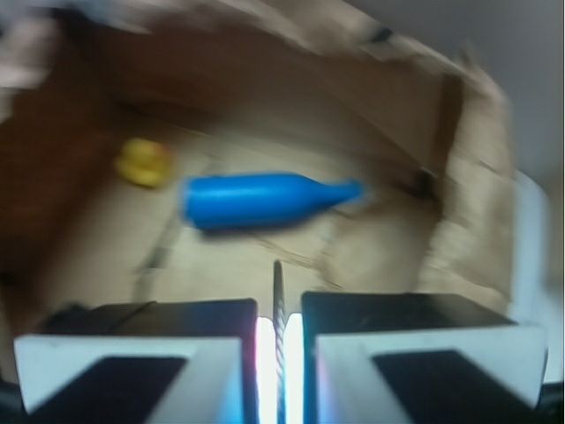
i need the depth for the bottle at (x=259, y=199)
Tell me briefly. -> The distance between the lens and the bottle at (x=259, y=199) is 17.0 centimetres.
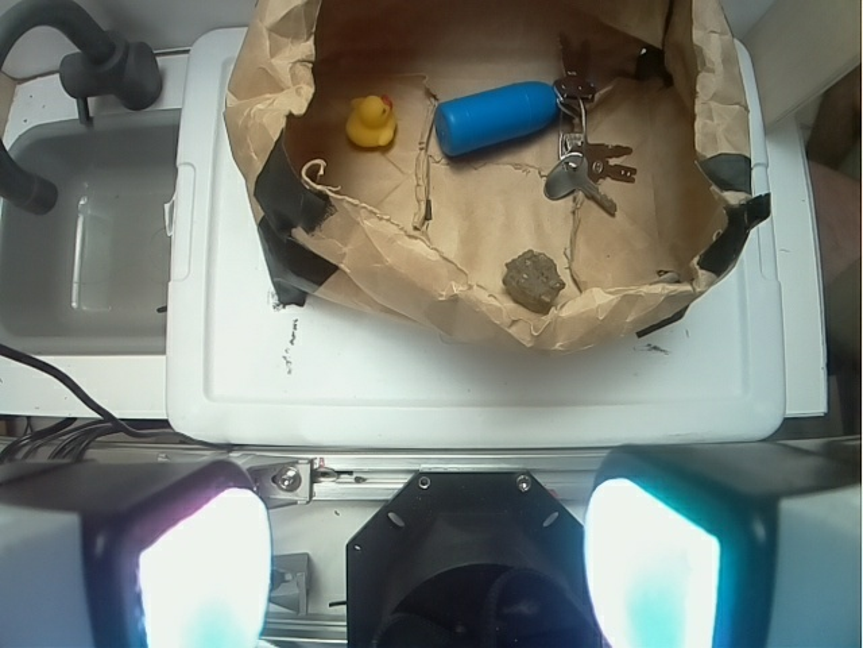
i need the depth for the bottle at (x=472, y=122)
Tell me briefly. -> The distance between the lens and the bottle at (x=472, y=122) is 26.9 centimetres.
